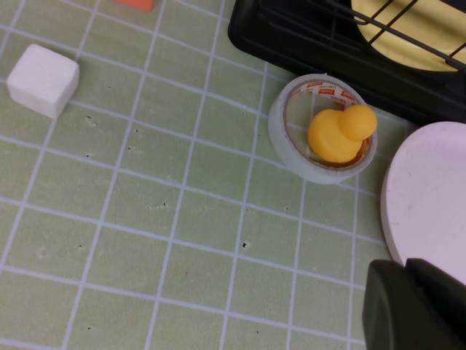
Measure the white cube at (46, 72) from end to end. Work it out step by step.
Actual size ≈ 3.8 cm
Edge pixels: (29, 108), (56, 53)
Size in the image = √((56 − 29)² + (108 − 53)²) = 61 px
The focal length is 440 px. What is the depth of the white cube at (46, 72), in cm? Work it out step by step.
Distance = focal length × actual size / size in the image = 440 × 3.8 / 61 = 27.4 cm
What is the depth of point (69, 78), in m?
0.268
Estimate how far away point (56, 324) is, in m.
0.242
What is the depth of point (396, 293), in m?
0.092
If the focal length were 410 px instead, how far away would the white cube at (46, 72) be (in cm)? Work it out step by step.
Distance = focal length × actual size / size in the image = 410 × 3.8 / 61 = 25.5 cm
